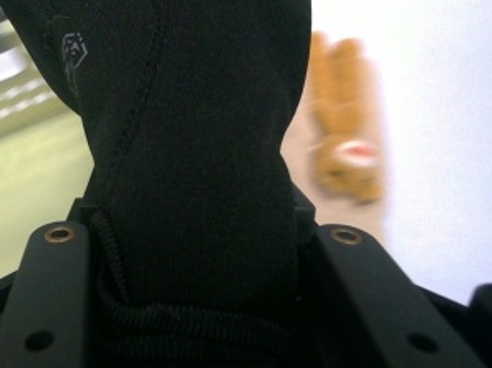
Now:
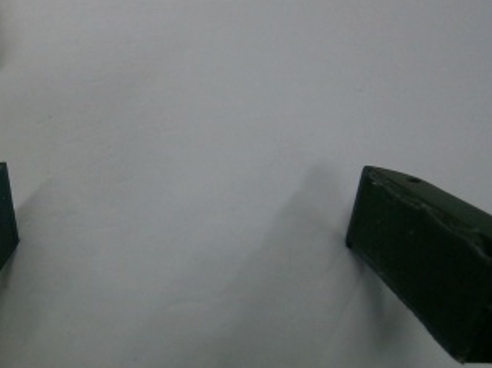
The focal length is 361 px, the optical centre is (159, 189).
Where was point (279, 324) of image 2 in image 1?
out of view
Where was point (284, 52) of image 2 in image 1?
out of view
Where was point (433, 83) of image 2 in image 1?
out of view
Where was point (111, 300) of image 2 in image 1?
out of view
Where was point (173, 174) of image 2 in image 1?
out of view
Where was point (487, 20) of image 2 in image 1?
out of view
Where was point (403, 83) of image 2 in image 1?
out of view
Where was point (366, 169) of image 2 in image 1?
on the gripper
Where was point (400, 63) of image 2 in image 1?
out of view
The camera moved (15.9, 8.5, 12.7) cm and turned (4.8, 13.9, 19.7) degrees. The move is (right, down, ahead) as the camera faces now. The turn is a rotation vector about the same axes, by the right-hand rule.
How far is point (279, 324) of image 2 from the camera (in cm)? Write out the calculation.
In image 1: out of view, so can't triangulate
Depth ≈ 9.0 cm
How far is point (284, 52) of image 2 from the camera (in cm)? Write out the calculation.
In image 1: out of view, so can't triangulate
Depth ≈ 12.7 cm
